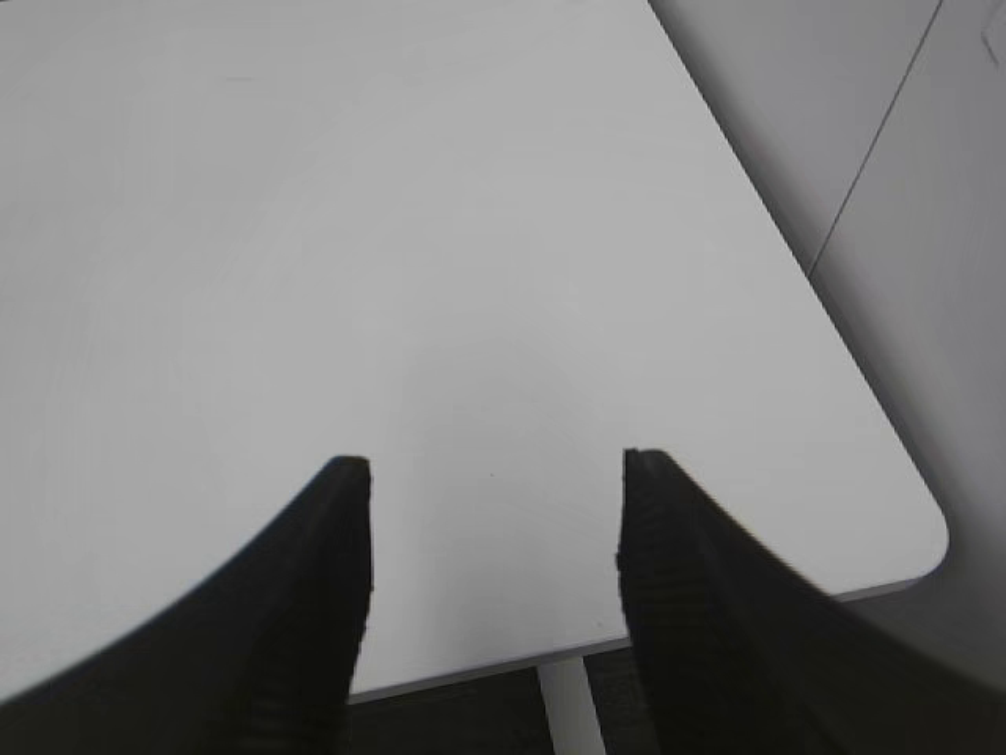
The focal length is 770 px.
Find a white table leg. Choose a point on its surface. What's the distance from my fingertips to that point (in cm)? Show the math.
Where the fingertips would meet: at (499, 511), depth ≈ 12.1 cm
White table leg: at (569, 710), depth ≈ 102.1 cm
Forward = object depth - fingertip depth = 102.1 - 12.1 = 90.0 cm
Right of the fingertips ≈ 8.4 cm
Down from the fingertips ≈ 44.9 cm
Straight-line distance = √(forward² + right² + down²) = √(90.0² + 8.4² + 44.9²) = 100.9 cm
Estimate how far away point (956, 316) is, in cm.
37.3
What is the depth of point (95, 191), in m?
0.47
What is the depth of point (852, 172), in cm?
43.0
